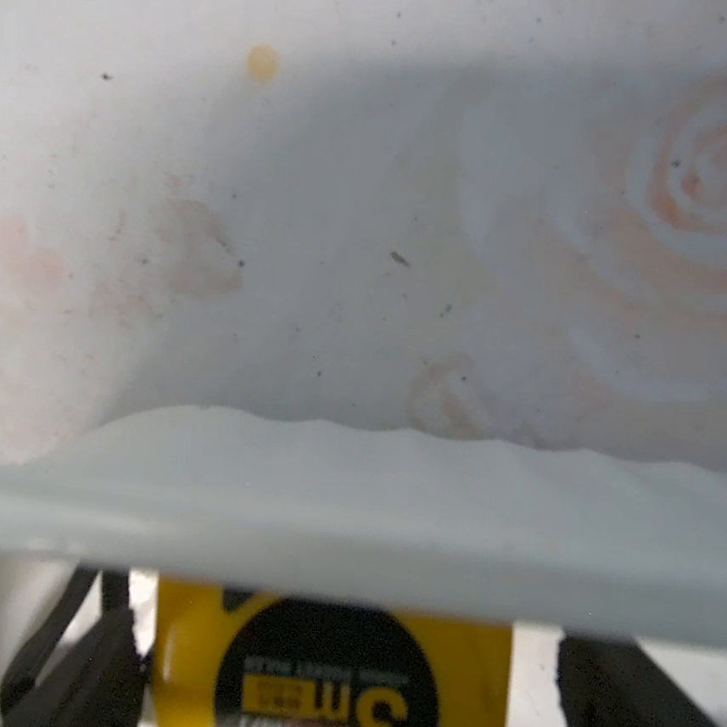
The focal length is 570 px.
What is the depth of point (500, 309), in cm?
10.7
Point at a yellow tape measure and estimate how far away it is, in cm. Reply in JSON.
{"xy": [306, 696], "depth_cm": 8.8}
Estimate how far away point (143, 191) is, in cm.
11.0
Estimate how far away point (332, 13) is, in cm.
10.4
